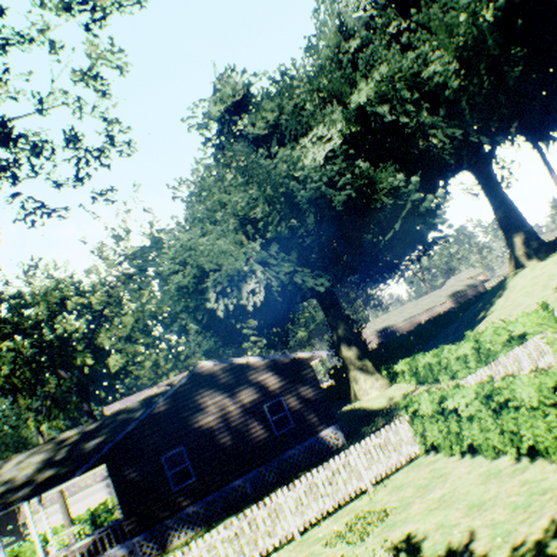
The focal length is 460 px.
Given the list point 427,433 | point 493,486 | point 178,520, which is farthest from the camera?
point 178,520

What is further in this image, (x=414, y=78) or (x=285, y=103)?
(x=414, y=78)

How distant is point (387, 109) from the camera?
86.2ft

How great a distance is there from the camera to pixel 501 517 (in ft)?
27.6

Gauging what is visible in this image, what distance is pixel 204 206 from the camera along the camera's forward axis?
31.4m

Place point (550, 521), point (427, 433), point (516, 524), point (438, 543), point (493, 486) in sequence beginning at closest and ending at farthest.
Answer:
point (550, 521) < point (516, 524) < point (438, 543) < point (493, 486) < point (427, 433)

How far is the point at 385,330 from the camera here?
61.8 meters

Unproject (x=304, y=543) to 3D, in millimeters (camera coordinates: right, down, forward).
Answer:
(803, 7098, 12868)

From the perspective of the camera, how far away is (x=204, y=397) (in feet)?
76.2

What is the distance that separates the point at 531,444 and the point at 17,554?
44.8m

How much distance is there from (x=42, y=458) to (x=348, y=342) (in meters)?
19.7

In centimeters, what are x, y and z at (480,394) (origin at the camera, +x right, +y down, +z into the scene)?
(496, 281, 1077)

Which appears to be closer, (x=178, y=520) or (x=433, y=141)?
(x=178, y=520)

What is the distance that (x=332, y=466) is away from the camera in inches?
557

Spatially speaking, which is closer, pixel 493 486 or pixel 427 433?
pixel 493 486

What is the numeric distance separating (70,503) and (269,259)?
42.0 metres

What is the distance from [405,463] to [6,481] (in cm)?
1802

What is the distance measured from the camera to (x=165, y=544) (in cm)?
2233

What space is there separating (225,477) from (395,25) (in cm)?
3245

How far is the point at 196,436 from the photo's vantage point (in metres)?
22.7

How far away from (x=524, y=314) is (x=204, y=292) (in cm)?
2349

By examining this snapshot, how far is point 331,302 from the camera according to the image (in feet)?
115

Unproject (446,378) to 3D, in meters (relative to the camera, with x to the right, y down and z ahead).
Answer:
(9.97, 5.86, 26.24)
